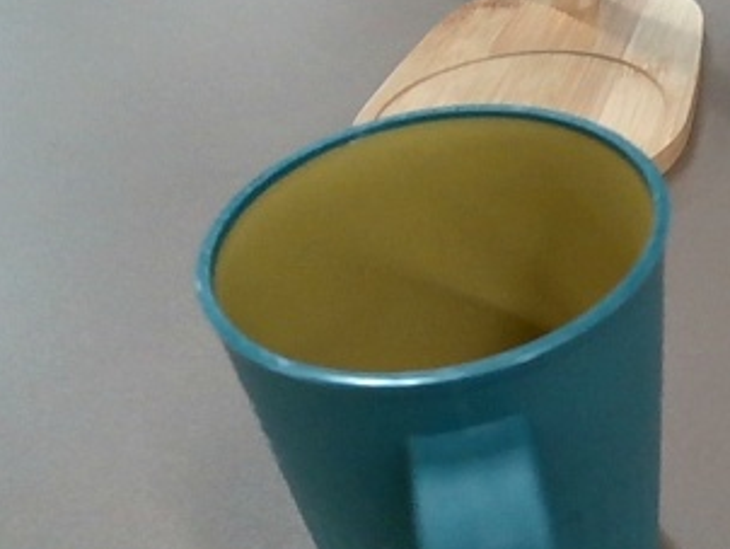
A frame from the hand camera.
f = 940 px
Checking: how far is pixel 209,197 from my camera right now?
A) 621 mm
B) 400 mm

B) 400 mm

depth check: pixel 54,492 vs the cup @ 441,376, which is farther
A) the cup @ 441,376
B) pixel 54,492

B) pixel 54,492

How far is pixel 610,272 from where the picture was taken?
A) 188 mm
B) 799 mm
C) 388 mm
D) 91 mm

A) 188 mm

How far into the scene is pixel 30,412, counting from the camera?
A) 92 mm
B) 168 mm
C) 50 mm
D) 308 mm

D) 308 mm

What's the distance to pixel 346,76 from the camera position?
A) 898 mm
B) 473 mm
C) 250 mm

B) 473 mm

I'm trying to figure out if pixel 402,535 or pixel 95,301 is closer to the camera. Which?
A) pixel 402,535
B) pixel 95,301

A) pixel 402,535

